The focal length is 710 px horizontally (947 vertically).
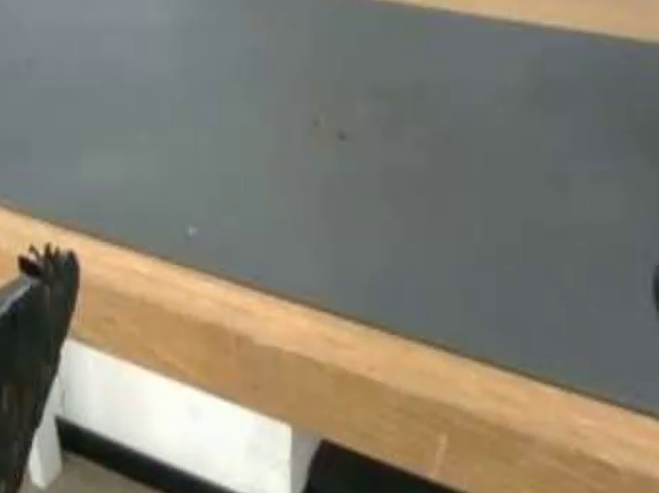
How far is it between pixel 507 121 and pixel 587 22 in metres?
0.228

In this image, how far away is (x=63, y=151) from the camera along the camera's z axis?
356mm

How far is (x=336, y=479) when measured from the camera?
1269 millimetres

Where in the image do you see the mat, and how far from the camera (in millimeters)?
(196, 89), 430 millimeters

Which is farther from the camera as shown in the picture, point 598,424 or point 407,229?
point 407,229

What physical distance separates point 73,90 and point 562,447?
32.2 cm

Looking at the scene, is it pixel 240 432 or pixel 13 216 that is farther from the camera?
pixel 240 432

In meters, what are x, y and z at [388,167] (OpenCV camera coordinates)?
(0.029, -0.029, 0.357)

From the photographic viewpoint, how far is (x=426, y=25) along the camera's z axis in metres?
0.562

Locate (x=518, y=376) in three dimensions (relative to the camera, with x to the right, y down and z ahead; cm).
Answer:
(6.3, 3.3, 23.8)

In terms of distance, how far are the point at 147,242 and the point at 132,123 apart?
11.2 centimetres

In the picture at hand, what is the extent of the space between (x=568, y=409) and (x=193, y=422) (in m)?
1.084

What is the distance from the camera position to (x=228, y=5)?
1.912 feet

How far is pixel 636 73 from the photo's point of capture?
497 millimetres

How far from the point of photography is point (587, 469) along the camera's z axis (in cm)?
21.8

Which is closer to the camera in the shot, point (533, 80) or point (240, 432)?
point (533, 80)

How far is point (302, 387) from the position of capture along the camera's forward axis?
252 mm

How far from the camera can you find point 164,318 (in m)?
0.270
